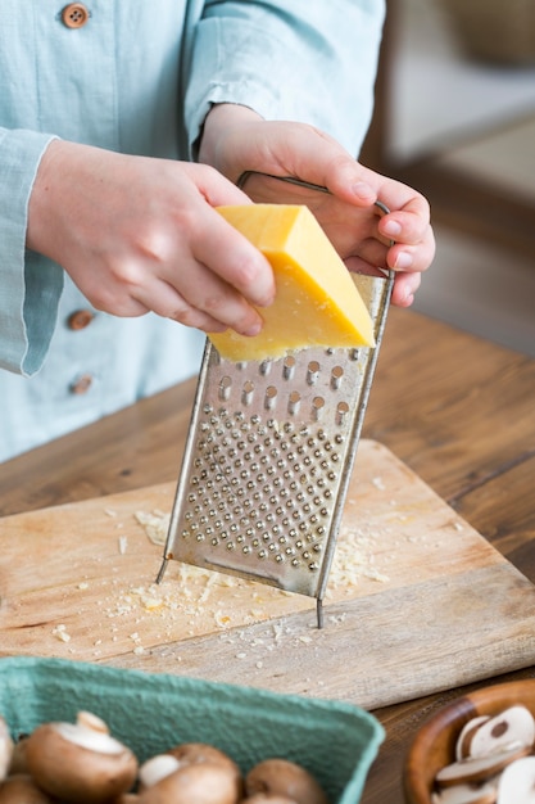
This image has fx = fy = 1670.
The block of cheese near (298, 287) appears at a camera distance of 924 mm.
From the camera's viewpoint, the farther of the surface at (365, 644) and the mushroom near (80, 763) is the surface at (365, 644).
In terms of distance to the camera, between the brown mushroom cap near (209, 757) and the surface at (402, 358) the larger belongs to the surface at (402, 358).
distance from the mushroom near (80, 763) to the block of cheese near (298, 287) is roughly 300 mm
